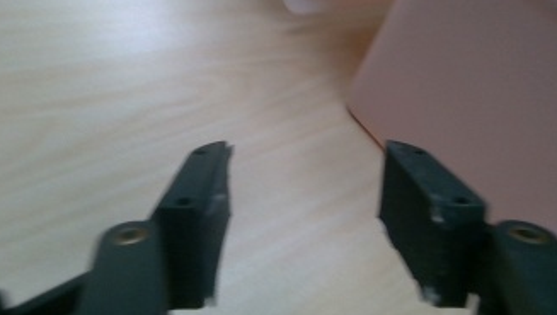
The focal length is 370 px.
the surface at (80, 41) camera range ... 22.0 cm
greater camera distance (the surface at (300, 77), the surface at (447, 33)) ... The surface at (300, 77)
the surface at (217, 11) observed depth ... 28.2 cm
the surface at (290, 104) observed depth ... 24.7 cm
